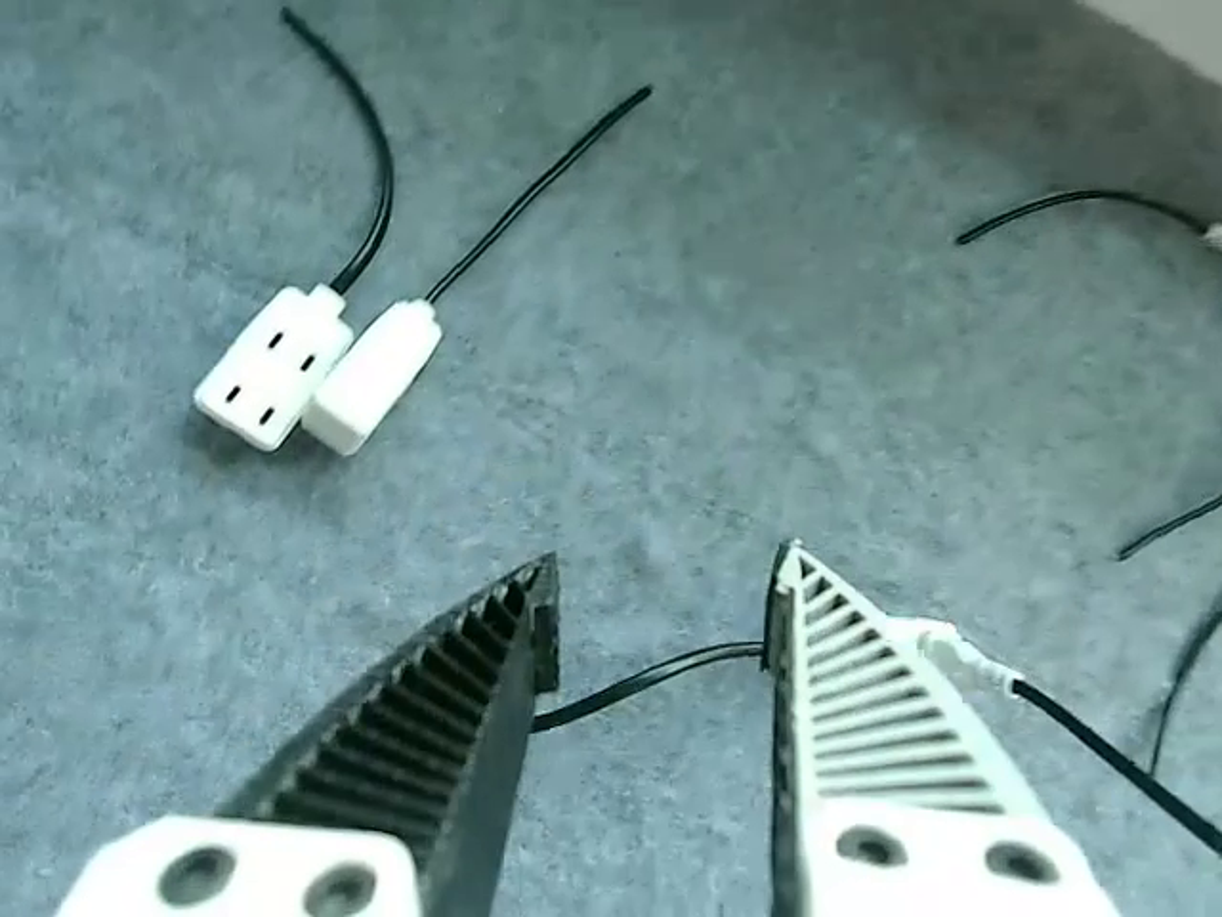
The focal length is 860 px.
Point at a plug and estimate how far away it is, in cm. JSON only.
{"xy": [256, 392], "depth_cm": 27.2}
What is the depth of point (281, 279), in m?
0.30
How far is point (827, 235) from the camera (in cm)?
35.1
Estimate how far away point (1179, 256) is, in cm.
39.1
